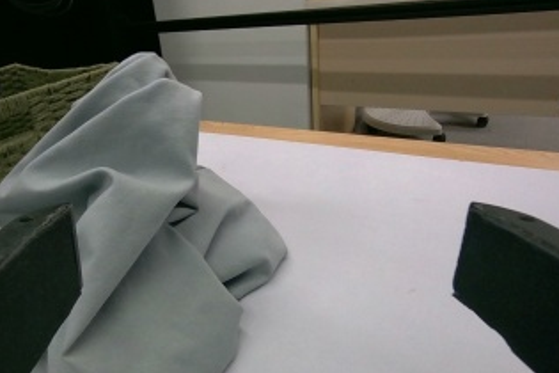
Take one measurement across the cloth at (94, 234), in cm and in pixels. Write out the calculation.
Physical size: about 17.2 cm
Opposite edges: (20, 163), (228, 362)
Size in the image = sqrt((228 - 20)^2 + (362 - 163)^2) = 288 px
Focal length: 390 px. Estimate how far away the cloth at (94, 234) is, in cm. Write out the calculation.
Distance = focal length * physical size / size in the image = 390 * 17.2 / 288 = 23.3 cm
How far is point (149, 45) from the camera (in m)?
1.58
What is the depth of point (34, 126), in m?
0.44
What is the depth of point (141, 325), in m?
0.21
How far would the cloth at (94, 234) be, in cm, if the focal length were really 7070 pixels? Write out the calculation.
Distance = focal length * physical size / size in the image = 7070 * 17.2 / 288 = 422.2 cm
